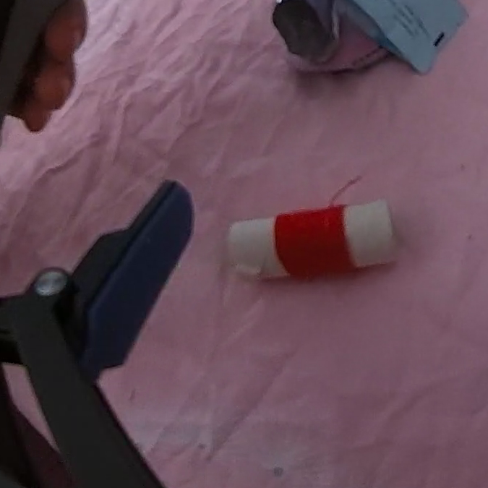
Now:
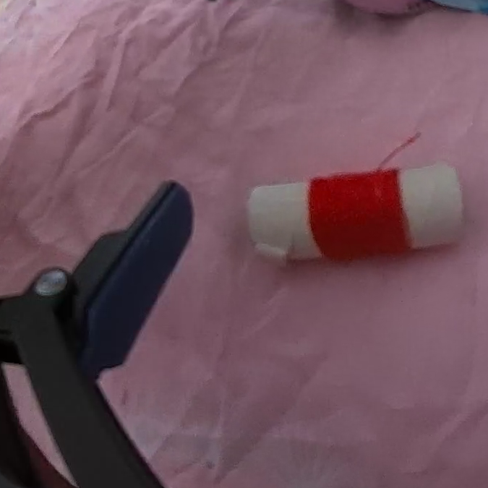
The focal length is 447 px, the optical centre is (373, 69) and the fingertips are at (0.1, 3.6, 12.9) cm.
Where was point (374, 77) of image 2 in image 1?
[329, 133]
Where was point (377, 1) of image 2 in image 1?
[334, 64]
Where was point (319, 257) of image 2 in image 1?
[286, 275]
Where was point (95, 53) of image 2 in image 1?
[99, 117]
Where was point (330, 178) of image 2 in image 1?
[291, 214]
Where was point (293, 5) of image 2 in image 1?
[265, 73]
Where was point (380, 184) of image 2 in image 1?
[329, 217]
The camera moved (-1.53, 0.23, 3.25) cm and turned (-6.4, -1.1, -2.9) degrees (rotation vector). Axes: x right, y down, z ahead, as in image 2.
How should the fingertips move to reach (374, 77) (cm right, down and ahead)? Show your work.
Same point in image 1: (329, 133)
Lens distortion: small
Without the rotation = (329, 133) rotated by (6.4, 1.1, 2.9) degrees = (336, 81)
Disparity in x = 336 - 374 = -38 px
Pixels from centre = 336 - 373 = -37 px
Depth = (focal length * move right - pixels from centre * move ahead) / disparity = (447 * (-1.53) - (-37) * 3.25) / (-38) = (-683.91 - (-120.25)) / (-38) = -563.66 / (-38) = 14.8 cm
Right of the camera = (x - centre x) * depth / focal length = (374 - 373) * 14.8 / 447 = 0.0 cm
Down from the camera = (y - centre y) * depth / focal length = (77 - 69) * 14.8 / 447 = 0.3 cm
Offset = (right, down, depth) - fingertips = (0.0, 0.3, 14.8) - (0.1, 3.6, 12.9) = (-0.1, -3.3, 1.9) cm
Between the fingers? no
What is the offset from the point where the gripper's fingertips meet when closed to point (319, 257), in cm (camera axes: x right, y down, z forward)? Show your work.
Same point in image 1: (286, 275)
Lens distortion: too large to triangulate
Depth ~ 11.4 cm
Right of the camera ~ -1.5 cm
Down from the camera ~ 5.2 cm
Offset = (right, down, depth) - fingertips = (-1.5, 5.2, 11.4) - (0.1, 3.6, 12.9) = (-1.6, 1.6, -1.5) cm
Between the fingers? maybe
